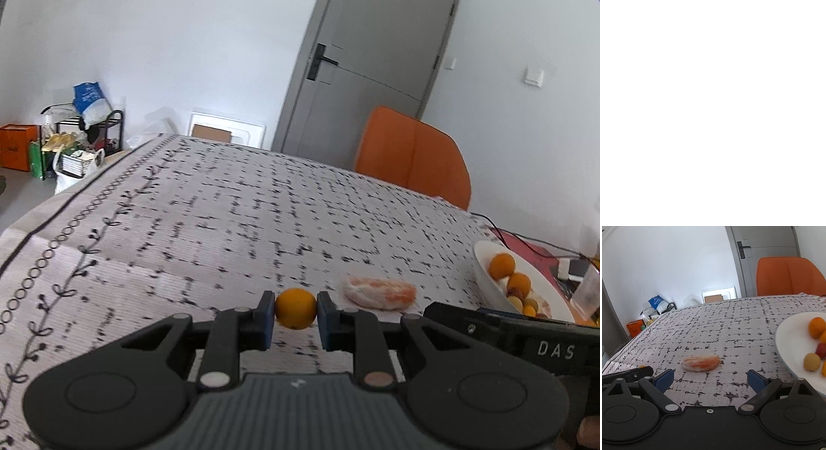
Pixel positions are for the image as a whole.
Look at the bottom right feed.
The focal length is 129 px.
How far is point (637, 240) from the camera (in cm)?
132.2
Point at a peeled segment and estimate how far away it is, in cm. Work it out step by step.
Location: (700, 363)
Opposite edges: (681, 364), (720, 363)
Apparent size = sqrt((720 - 681)^2 + (364 - 363)^2) = 39 px
Actual size ≈ 6.6 cm
Distance from the camera = focal length * actual size / apparent size = 129 * 6.6 / 39 = 21.8 cm
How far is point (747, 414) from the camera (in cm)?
5.1
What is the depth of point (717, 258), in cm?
137.8
